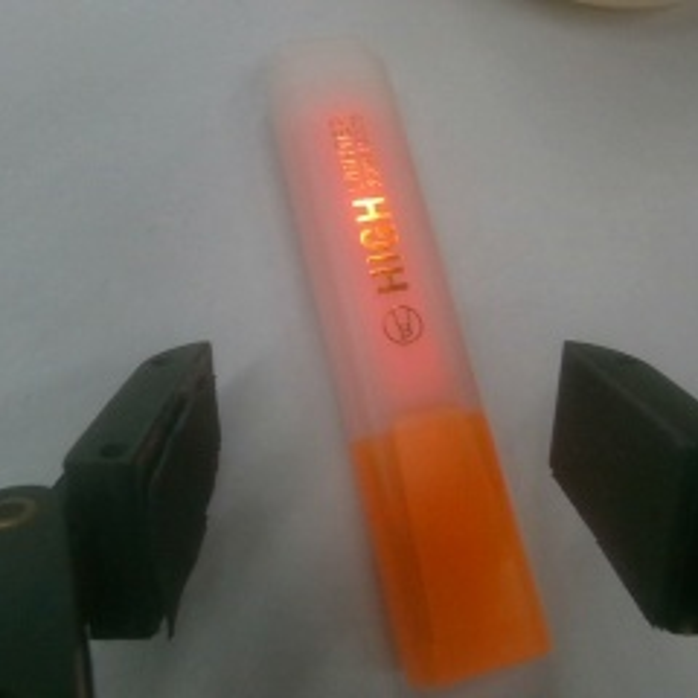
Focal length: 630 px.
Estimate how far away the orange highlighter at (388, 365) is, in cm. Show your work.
Real size: about 2.3 cm
Edges: (336, 380), (462, 344)
Apparent size = sqrt((462 - 336)^2 + (380 - 344)^2) = 131 px
Depth = focal length * real size / apparent size = 630 * 2.3 / 131 = 11.1 cm
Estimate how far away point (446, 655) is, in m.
0.097
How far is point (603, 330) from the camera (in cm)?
12.9
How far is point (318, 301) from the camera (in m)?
0.122
